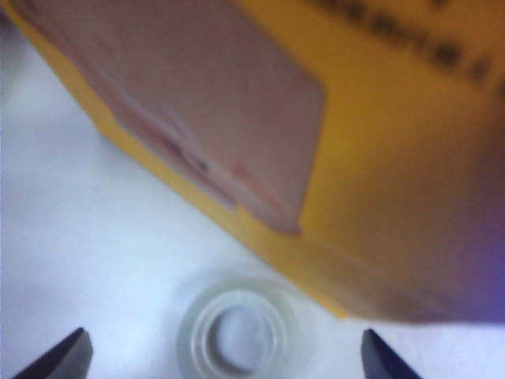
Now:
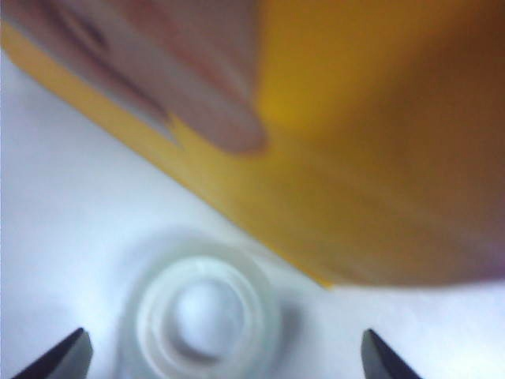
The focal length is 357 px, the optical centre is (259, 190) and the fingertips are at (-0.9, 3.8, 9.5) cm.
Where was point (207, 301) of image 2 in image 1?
[242, 324]
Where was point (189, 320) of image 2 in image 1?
[227, 339]
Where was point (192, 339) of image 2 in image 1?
[229, 354]
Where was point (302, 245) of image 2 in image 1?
[321, 286]
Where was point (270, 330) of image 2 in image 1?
[292, 350]
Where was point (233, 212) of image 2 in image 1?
[269, 256]
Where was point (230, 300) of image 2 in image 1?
[261, 324]
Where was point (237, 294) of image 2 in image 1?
[268, 320]
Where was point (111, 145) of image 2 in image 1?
[175, 202]
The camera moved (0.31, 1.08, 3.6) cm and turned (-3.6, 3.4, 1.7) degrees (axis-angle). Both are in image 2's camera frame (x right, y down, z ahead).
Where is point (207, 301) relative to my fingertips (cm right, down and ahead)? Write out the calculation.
Match in image 1: (242, 324)
Lens distortion: small
With the camera's turn undone = (242, 324) rotated by (3.6, -3.4, -1.7) degrees = (225, 300)
Shift in x = 225 - 207 = 18 px
Pixels from centre = 225 - 259 = -34 px
Depth = (focal length × move right - pixels from centre × move ahead) / shift = (357 × 0.31 - (-34) × 3.6) / 18 = (110.67 - (-122.4)) / 18 = 233.07 / 18 = 12.9 cm
Right of the camera = (x - centre x) × depth / focal length = (207 - 259) × 12.9 / 357 = -1.9 cm
Down from the camera = (y - centre y) × depth / focal length = (301 - 190) × 12.9 / 357 = 4.0 cm
From the fingertips = (right, down, depth) - fingertips = (-1.9, 4.0, 12.9) - (-0.9, 3.8, 9.5) = (-1.0, 0.2, 3.4) cm
Would the fingertips close on that exact spot? no
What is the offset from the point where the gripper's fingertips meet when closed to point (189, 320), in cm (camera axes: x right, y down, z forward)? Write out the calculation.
Match in image 1: (227, 339)
Lens distortion: small
With the camera's turn undone = (227, 339) rotated by (3.6, -3.4, -1.7) degrees = (211, 315)
Shift in x = 211 - 189 = 22 px
Pixels from centre = 211 - 259 = -48 px
Depth = (focal length × move right - pixels from centre × move ahead) / shift = (357 × 0.31 - (-48) × 3.6) / 22 = (110.67 - (-172.8)) / 22 = 283.47 / 22 = 12.9 cm
Right of the camera = (x - centre x) × depth / focal length = (189 - 259) × 12.9 / 357 = -2.5 cm
Down from the camera = (y - centre y) × depth / focal length = (320 - 190) × 12.9 / 357 = 4.7 cm
From the fingertips = (right, down, depth) - fingertips = (-2.5, 4.7, 12.9) - (-0.9, 3.8, 9.5) = (-1.6, 0.9, 3.4) cm
Would the fingertips close on that exact spot? no
